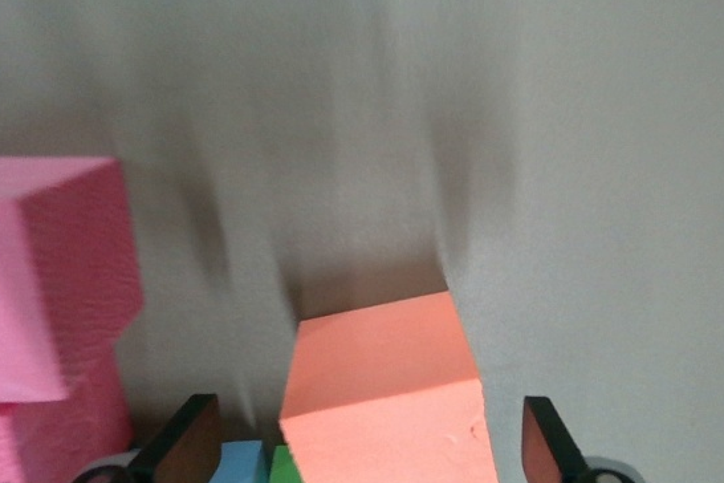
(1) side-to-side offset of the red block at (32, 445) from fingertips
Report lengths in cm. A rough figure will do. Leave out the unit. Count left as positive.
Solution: +10
